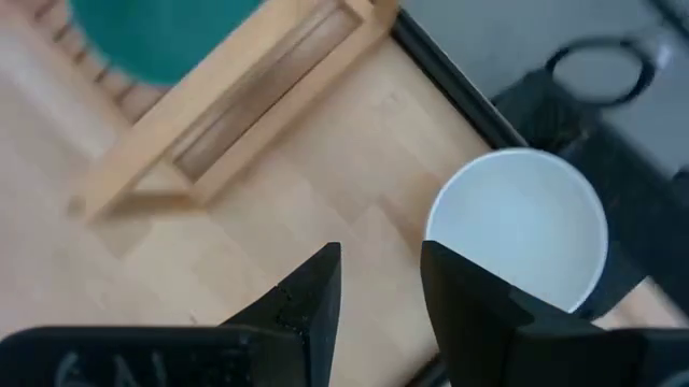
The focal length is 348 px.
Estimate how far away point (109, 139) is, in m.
0.33
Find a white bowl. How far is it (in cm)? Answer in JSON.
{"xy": [521, 232], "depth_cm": 31.5}
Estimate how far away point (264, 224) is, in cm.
34.2
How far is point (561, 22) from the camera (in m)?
1.21
